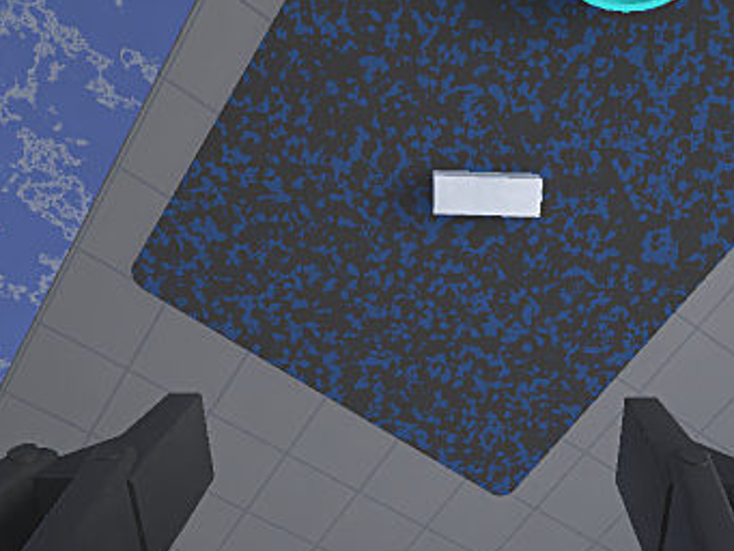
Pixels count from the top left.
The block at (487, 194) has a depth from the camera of 34.3 centimeters.
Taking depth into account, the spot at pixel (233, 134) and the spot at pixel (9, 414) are 23.5 centimeters apart.
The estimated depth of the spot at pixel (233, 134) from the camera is 36.6 centimeters.
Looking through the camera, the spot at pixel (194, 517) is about 45.0 centimeters away.
